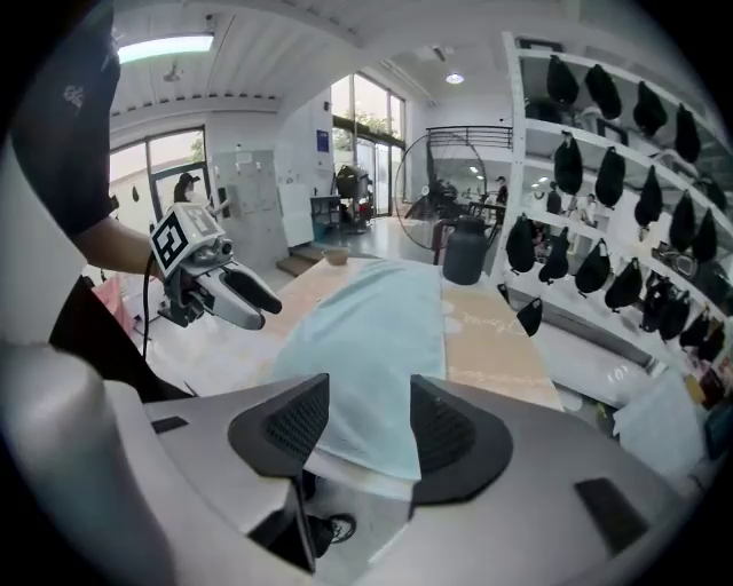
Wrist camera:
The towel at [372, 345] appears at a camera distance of 13 in.
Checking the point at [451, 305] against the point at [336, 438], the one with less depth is the point at [336, 438].
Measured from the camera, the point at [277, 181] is 90 in away.
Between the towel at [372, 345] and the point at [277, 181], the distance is 120 in.
